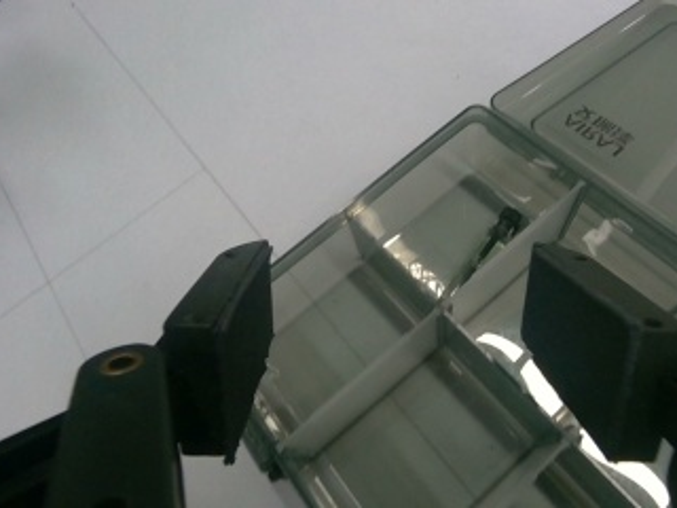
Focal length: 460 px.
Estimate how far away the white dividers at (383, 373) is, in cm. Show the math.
Real size ≈ 6.1 cm
Endpoints: (288, 457), (436, 327)
Size in the image = √((436 - 288)² + (457 - 327)²) = 197 px
Depth = focal length · real size / size in the image = 460 · 6.1 / 197 = 14.2 cm
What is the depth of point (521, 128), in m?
0.166
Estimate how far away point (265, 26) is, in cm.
27.3
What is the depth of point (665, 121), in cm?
19.6
